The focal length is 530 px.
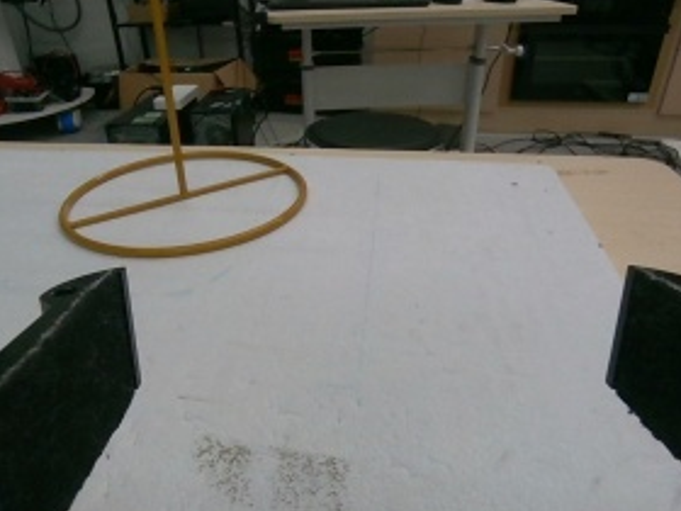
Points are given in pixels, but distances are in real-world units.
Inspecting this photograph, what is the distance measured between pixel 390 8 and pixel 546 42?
1263mm

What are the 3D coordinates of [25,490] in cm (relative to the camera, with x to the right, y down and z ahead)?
(-3.7, 2.8, 6.0)

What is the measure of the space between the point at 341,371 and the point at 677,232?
0.837ft

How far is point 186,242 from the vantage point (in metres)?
0.297

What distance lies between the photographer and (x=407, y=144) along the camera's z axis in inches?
45.03

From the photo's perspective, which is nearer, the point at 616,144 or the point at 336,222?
the point at 336,222

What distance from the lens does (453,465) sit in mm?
171

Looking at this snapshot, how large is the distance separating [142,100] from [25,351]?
6.149ft

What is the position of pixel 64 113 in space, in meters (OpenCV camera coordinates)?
(-1.421, -0.732, 2.661)

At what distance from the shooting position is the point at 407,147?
1123 millimetres

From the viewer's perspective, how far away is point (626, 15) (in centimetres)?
228.7

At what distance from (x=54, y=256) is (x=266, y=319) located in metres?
0.137

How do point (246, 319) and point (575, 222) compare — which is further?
point (575, 222)

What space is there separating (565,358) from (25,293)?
251 millimetres

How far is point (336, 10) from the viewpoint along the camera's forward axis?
138.5cm

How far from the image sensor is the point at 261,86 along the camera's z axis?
2.762 metres

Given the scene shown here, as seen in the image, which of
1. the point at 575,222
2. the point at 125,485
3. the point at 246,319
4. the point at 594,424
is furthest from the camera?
the point at 575,222

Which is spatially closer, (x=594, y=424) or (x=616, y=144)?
(x=594, y=424)

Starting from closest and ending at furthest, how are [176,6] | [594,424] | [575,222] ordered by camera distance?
1. [594,424]
2. [575,222]
3. [176,6]

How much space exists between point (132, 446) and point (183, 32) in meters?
3.225

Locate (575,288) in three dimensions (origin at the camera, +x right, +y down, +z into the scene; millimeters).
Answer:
(112, 16, 258)

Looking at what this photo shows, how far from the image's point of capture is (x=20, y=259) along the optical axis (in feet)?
0.930

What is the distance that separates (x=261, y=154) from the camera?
415 millimetres
